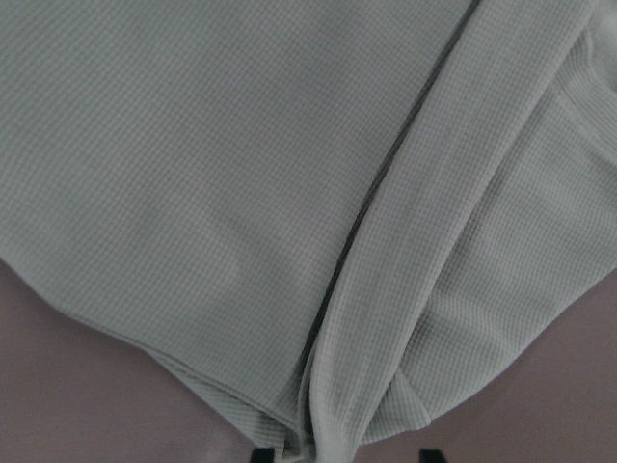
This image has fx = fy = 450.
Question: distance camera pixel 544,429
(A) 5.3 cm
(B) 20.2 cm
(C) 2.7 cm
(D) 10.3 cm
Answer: B

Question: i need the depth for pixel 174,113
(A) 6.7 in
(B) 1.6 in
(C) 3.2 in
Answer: A

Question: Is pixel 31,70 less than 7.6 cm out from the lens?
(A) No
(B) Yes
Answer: A

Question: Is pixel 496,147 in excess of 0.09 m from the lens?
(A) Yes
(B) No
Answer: A

